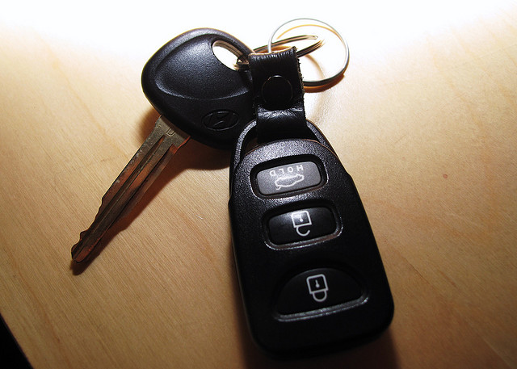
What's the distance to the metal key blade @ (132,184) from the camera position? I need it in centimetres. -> 13.8 cm
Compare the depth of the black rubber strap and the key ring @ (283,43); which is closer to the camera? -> the black rubber strap
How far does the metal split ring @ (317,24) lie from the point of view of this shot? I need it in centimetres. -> 16.2 cm
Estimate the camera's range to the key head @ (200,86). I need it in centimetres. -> 14.0 cm
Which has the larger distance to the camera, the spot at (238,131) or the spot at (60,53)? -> the spot at (60,53)
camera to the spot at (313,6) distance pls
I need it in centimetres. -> 16.5 cm
